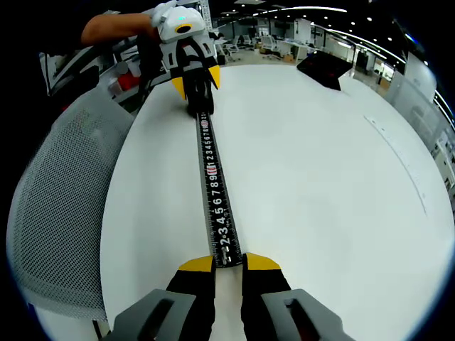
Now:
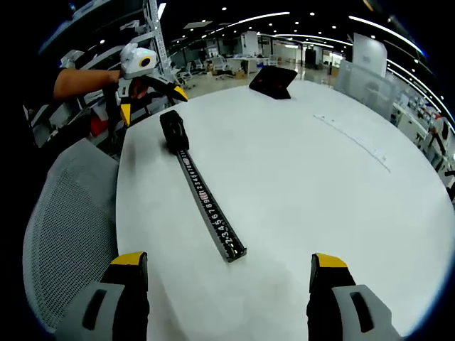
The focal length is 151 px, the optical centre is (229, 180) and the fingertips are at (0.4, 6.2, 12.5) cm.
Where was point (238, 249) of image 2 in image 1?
[233, 257]
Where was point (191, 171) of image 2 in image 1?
[206, 136]
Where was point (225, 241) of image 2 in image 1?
[220, 240]
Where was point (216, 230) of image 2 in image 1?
[213, 222]
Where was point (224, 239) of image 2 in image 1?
[219, 236]
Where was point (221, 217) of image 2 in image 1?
[225, 204]
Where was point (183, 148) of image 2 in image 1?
[206, 111]
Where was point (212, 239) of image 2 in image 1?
[205, 230]
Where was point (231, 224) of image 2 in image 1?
[235, 216]
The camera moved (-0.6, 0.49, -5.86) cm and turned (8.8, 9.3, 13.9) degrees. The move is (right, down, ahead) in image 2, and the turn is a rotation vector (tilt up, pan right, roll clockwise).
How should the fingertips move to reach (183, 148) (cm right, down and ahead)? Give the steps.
In image 1: (206, 111)
Lens distortion: small
With the camera's turn undone = (206, 111) rotated by (-8.8, -9.3, -13.9) degrees = (169, 145)
Disparity in x = 169 − 183 = -14 px
Pixels from centre = 169 − 229 = -60 px
Depth = (focal length × move right − pixels from centre × move ahead) / disparity = (151 × (-0.6) − (-60) × (-5.86)) / (-14) = (-90.6 − 351.6) / (-14) = -442.2 / (-14) = 31.6 cm
Right of the camera ≈ -10.0 cm
Down from the camera ≈ -7.0 cm
From the fingertips = (right, down, depth) − fingertips = (-10.0, -7.0, 31.6) − (0.4, 6.2, 12.5) = (-10.4, -13.2, 19.1) cm
Between the fingers? no
